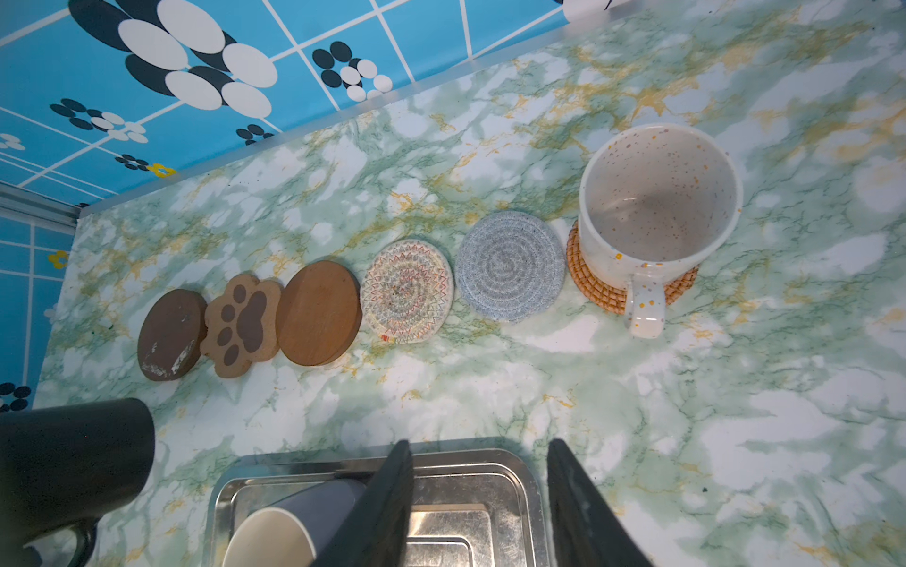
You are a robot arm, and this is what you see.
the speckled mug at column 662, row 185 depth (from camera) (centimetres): 25.4
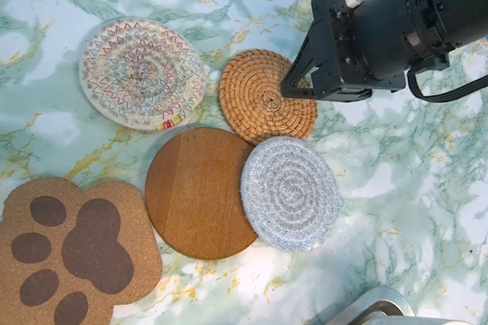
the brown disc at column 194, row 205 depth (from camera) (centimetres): 26.5
